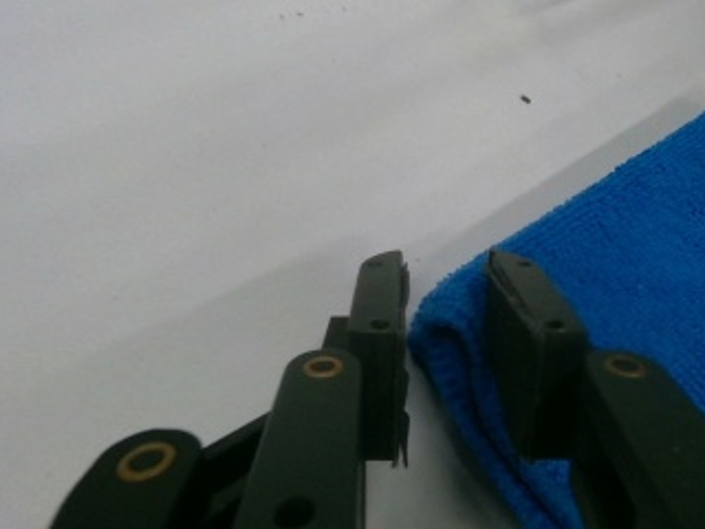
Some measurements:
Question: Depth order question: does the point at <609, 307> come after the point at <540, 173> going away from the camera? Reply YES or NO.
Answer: NO

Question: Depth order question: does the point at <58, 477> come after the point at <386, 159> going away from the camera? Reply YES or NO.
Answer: NO

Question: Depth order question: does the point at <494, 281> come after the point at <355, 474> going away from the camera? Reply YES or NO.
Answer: YES

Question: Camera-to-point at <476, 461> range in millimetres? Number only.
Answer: 104

